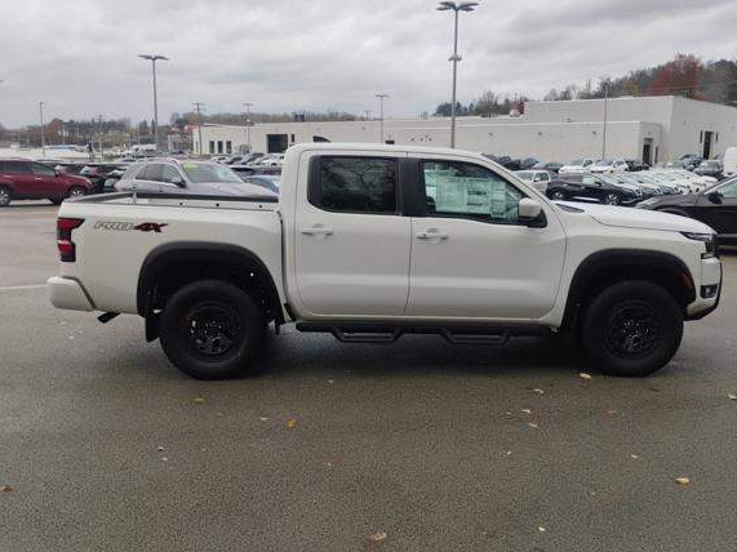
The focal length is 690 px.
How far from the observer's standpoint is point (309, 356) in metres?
6.43

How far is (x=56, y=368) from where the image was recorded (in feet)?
19.8

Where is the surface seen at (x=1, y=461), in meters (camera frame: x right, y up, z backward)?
(-2.20, -1.11, -4.18)

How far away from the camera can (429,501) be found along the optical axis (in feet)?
12.2

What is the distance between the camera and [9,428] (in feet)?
15.3

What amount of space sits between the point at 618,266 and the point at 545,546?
3.00 metres

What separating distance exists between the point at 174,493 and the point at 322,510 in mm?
831

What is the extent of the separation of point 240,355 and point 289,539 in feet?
8.03

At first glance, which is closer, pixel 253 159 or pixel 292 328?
pixel 292 328

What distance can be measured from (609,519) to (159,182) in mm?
16651

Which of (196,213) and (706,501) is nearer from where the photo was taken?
(706,501)

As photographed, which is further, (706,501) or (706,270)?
(706,270)

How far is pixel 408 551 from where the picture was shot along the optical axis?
3253 millimetres

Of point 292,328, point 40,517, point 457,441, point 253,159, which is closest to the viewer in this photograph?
point 40,517

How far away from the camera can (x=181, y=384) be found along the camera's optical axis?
5606mm

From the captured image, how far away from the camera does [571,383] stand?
18.6ft

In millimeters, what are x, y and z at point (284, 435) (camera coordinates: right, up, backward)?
(-556, -1058, -4586)

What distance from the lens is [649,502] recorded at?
12.2 ft

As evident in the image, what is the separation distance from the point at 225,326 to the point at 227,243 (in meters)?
0.72

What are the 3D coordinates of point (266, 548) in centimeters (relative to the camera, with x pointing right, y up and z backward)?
(-48, -129, -326)

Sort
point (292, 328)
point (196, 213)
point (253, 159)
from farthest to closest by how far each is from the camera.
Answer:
point (253, 159)
point (292, 328)
point (196, 213)

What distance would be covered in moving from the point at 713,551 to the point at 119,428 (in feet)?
11.9

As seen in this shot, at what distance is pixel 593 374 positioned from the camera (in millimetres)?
5903
